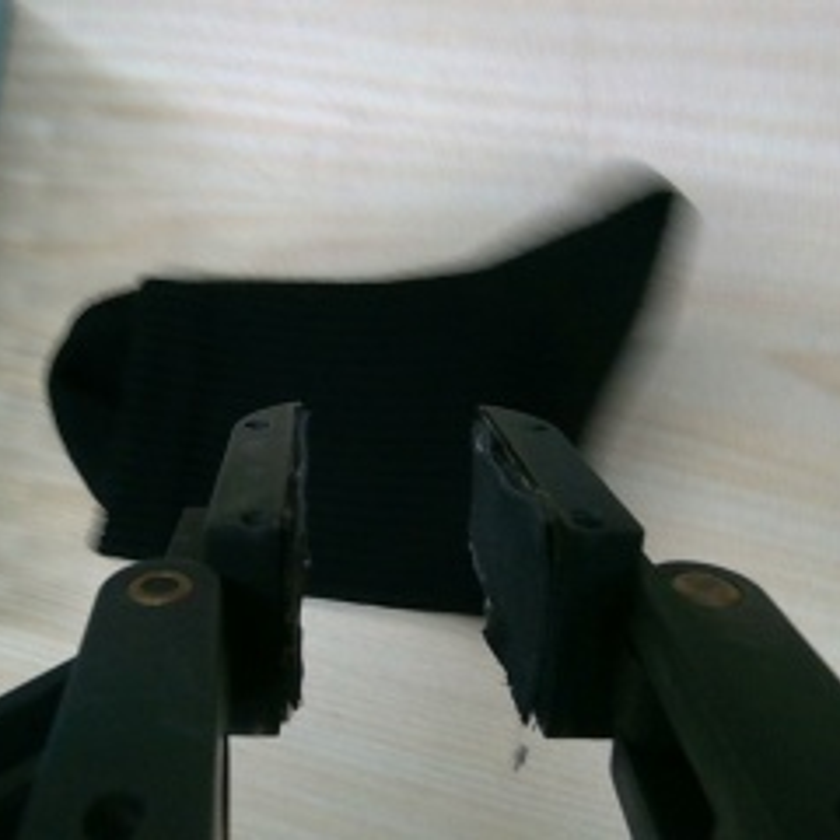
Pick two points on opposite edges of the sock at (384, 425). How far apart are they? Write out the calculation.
Real size ≈ 8.1 cm
Endpoints: (359, 285), (417, 606)
Size in the image = √((417 − 359)² + (606 − 285)²) = 326 px
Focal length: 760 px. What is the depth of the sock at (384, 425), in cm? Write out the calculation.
Depth = focal length × real size / size in the image = 760 × 8.1 / 326 = 18.9 cm
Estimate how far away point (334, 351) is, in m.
0.191
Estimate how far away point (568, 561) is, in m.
0.075
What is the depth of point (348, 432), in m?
0.190
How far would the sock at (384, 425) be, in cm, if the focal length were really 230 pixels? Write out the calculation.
Depth = focal length × real size / size in the image = 230 × 8.1 / 326 = 5.7 cm
